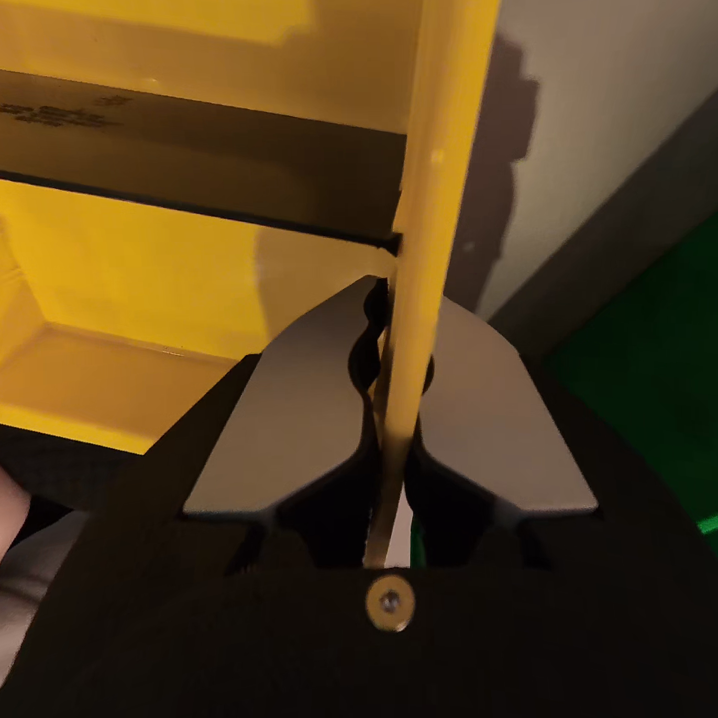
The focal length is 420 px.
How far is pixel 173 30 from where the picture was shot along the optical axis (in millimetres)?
131

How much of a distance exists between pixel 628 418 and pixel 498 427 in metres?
0.080

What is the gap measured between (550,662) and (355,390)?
0.052 m

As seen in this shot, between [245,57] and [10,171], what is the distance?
0.077 metres

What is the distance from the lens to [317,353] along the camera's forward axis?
0.099 m

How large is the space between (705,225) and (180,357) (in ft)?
0.791

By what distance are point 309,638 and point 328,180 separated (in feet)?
0.312

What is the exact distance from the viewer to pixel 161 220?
17.6cm

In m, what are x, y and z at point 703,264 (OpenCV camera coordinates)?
(0.118, -0.033, 0.131)

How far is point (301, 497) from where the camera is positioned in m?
0.070

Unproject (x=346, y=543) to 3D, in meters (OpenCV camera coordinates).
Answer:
(-0.002, 0.040, 0.099)

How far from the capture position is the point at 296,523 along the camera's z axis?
0.070m

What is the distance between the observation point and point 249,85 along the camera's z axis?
0.137 m

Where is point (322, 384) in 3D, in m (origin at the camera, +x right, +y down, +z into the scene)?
(-0.007, 0.005, 0.090)

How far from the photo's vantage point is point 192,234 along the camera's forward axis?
0.583 feet

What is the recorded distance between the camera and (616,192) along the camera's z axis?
141mm

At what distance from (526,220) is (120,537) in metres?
0.155

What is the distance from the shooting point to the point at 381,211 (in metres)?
0.096
